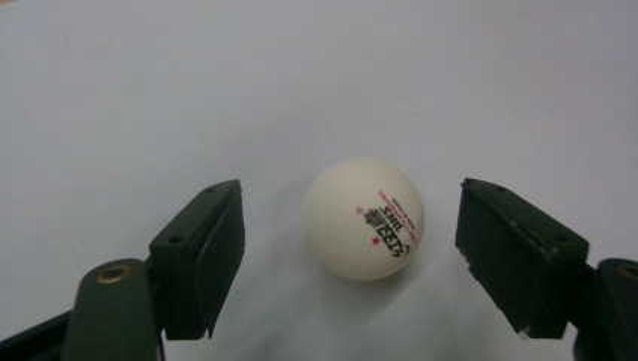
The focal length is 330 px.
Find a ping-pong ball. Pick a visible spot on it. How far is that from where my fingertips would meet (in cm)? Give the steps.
Where the fingertips would meet: pixel (347, 202), depth ≈ 11.4 cm
Ping-pong ball: pixel (364, 214), depth ≈ 9.0 cm
Ahead = object depth − fingertip depth = 9.0 − 11.4 = -2.4 cm
Right of the fingertips ≈ 0.3 cm
Down from the fingertips ≈ 0.2 cm
Distance = √(ahead² + right² + down²) = √((-2.4)² + 0.3² + 0.2²) = 2.4 cm
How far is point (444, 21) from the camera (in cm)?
21.8
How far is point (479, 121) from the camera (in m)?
0.166
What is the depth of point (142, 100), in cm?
16.5
